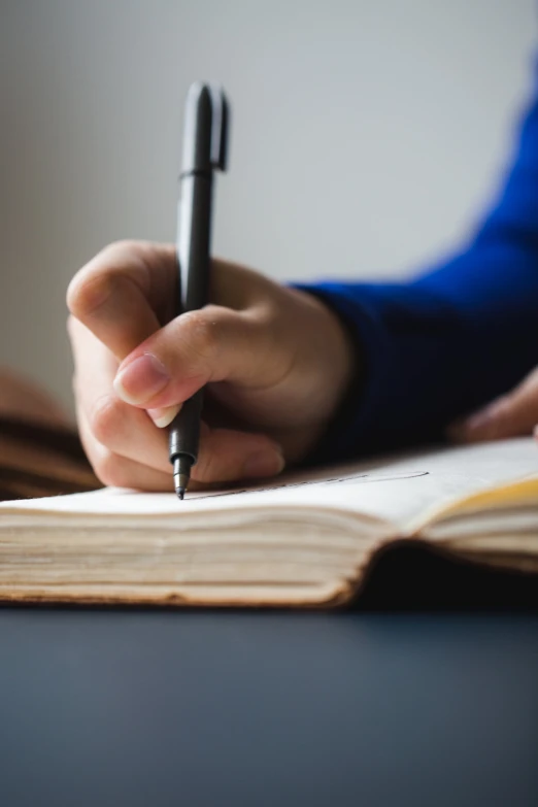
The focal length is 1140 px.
**Measure longest side of the black pen at 197,244. (Unit: cm)**
13.7

**Range to the black pen at 197,244 (cm)?**
37.1

**Tell me if the pen cap at 205,129 would slide into a 3 cm opening without touching the sides. (Y/N)**
Y

**What gripper opening do I need for the black pen at 197,244 (cm)?**
1.0

**Give me the depth of the pen cap at 205,129. (Unit: cm)**
39.0

